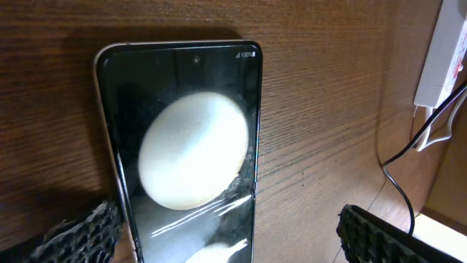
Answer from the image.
How far am I from the phone located at (179, 88), measured at the fingertips?
a: 203 mm
b: 394 mm
c: 105 mm
d: 54 mm
d
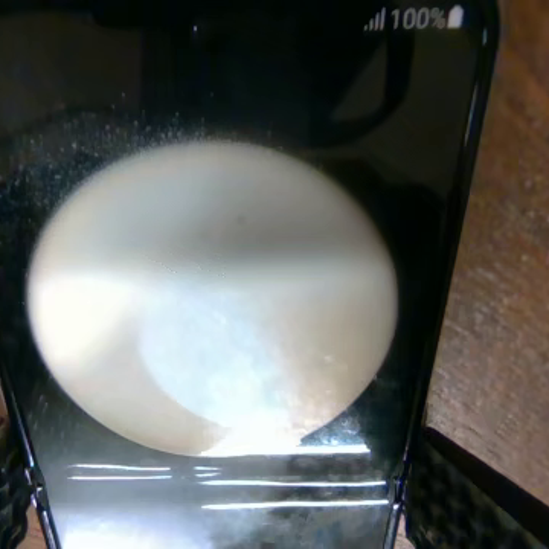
How far am I from the phone located at (61, 84), measured at the fingertips?
a: 69 mm
b: 32 mm
c: 15 mm
a
